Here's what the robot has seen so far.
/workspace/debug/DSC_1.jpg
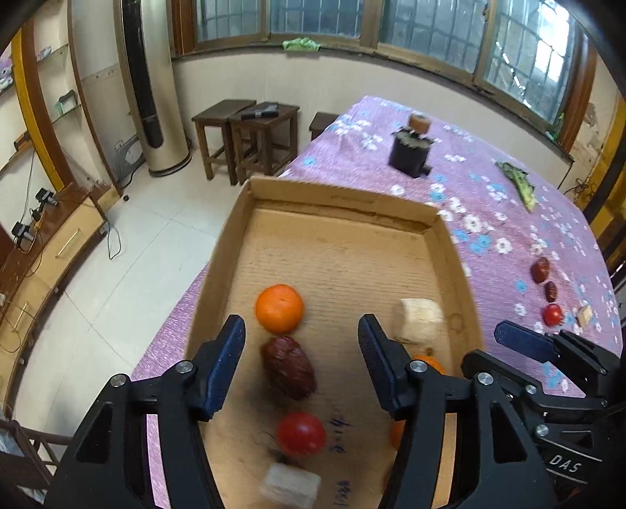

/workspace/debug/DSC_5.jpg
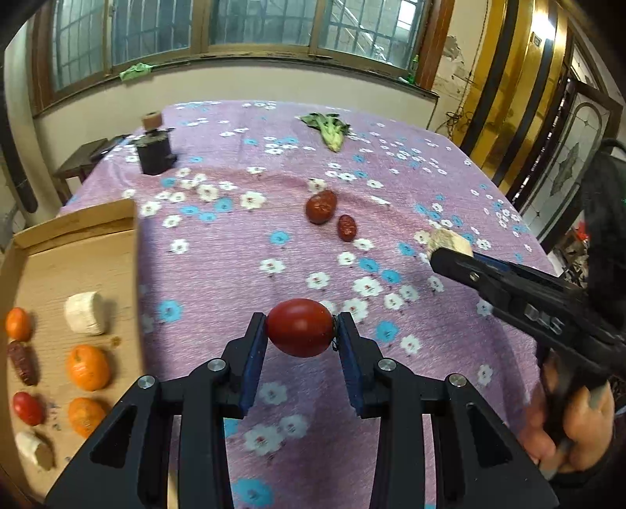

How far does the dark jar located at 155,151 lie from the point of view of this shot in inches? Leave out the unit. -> 10.9
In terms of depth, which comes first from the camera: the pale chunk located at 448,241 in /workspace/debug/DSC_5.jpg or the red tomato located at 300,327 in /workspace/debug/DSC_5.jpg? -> red tomato
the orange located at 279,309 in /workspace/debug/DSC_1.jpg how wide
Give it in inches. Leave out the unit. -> 1.3
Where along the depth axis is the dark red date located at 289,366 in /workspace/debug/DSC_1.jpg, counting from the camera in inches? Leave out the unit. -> 5.2
